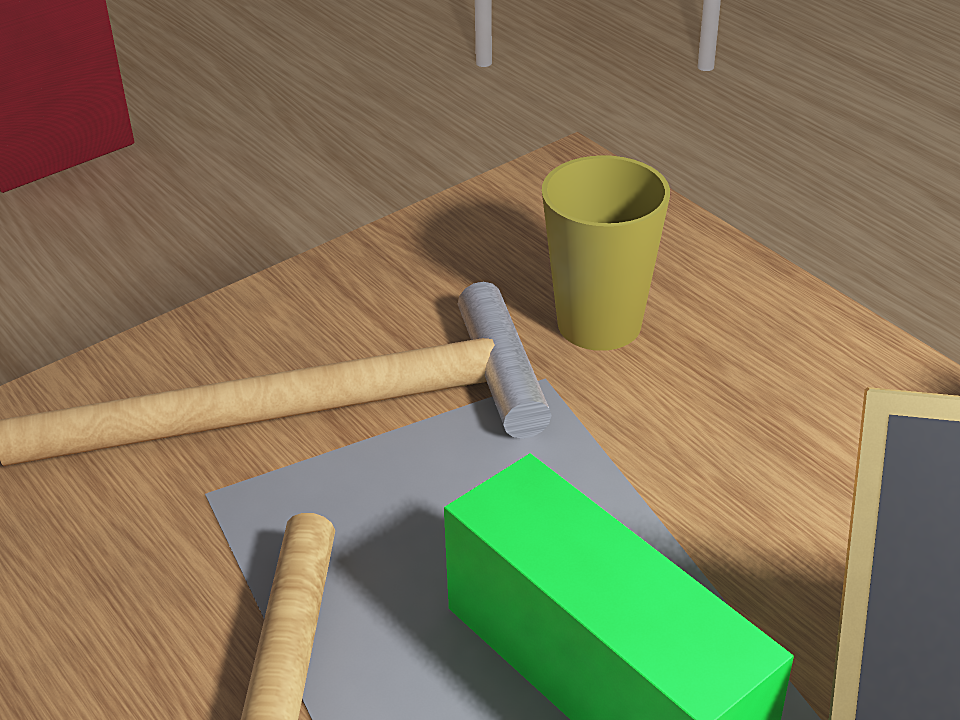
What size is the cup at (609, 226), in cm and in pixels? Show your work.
True size ≈ 11.1 cm
Endpoints: (601, 155), (624, 345)
Size in pixels = √((624 − 601)² + (345 − 155)²) = 191 px
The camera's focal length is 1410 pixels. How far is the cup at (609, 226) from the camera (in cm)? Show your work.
Depth = focal length × true size ÷ size in pixels = 1410 × 11.1 ÷ 191 = 81.9 cm
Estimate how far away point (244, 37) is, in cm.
251.7
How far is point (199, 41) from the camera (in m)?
2.509
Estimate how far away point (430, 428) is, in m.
0.779
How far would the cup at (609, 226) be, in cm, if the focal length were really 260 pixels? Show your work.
Depth = focal length × true size ÷ size in pixels = 260 × 11.1 ÷ 191 = 15.1 cm
